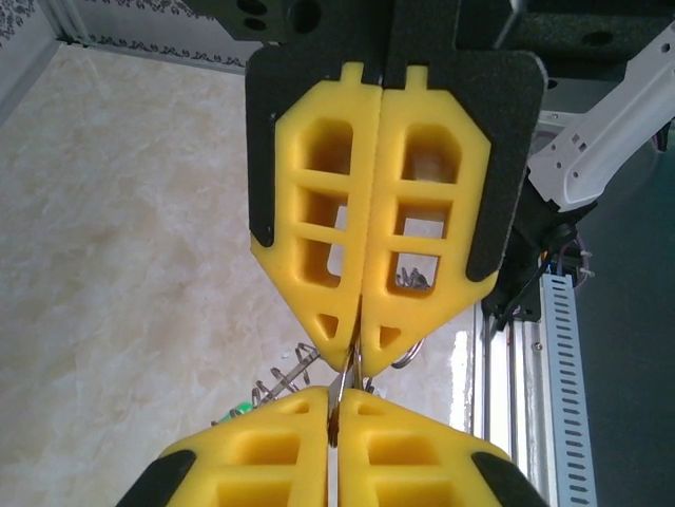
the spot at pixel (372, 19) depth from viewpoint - 2.8in
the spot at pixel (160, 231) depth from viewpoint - 21.3in
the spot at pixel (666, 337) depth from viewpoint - 20.2in
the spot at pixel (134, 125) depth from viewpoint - 24.5in
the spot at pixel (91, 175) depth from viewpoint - 22.6in
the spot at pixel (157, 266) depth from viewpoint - 20.4in
